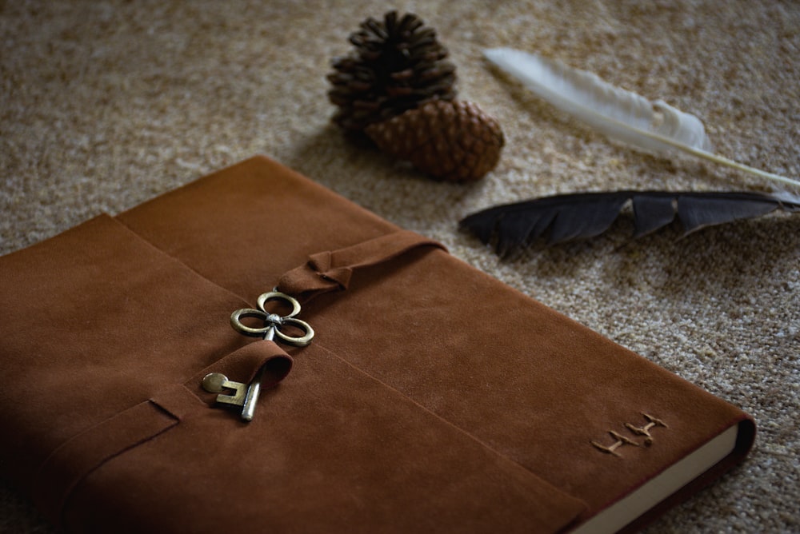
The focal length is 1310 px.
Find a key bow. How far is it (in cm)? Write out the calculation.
Position in the image: (274, 320)
Opposite edges: (231, 313), (313, 328)
Size in the image = sqrt((313 - 231)**2 + (328 - 313)**2) = 83 px
True size ~ 3.3 cm
Depth = focal length * true size / size in the image = 1310 * 3.3 / 83 = 52.1 cm
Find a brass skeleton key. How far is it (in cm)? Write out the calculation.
Position in the image: (266, 333)
Opposite edges: (226, 404), (290, 296)
Size in the image = sqrt((290 - 226)**2 + (404 - 296)**2) = 126 px
True size ~ 4.9 cm
Depth = focal length * true size / size in the image = 1310 * 4.9 / 126 = 50.9 cm
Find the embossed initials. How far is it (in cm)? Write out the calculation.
Position in the image: (628, 440)
Opposite edges: (599, 450), (664, 422)
Size in the image = sqrt((664 - 599)**2 + (450 - 422)**2) = 71 px
True size ~ 2.6 cm
Depth = focal length * true size / size in the image = 1310 * 2.6 / 71 = 48.0 cm
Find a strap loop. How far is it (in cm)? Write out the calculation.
Position in the image: (348, 262)
Opposite edges: (279, 289), (438, 241)
Size in the image = sqrt((438 - 279)**2 + (289 - 241)**2) = 166 px
True size ~ 7.1 cm
Depth = focal length * true size / size in the image = 1310 * 7.1 / 166 = 56.0 cm
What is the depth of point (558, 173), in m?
0.71
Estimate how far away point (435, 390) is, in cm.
50.5
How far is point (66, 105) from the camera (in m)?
0.79
